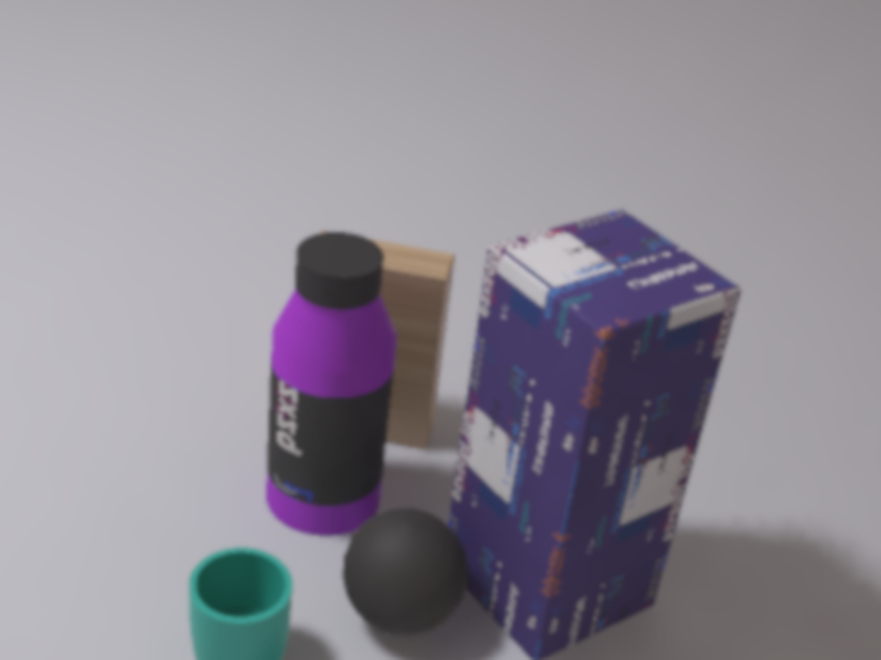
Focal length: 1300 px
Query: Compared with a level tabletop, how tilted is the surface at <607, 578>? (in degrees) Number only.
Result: 90
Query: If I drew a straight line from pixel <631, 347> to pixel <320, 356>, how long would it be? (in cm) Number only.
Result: 11
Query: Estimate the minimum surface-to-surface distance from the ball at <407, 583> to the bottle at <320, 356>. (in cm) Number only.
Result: 2
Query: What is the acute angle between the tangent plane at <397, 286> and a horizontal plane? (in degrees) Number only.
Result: 90
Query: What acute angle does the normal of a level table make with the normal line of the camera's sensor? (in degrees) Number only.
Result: 56
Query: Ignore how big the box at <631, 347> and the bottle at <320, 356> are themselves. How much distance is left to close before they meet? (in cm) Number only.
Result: 3
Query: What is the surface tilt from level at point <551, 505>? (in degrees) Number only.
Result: 90
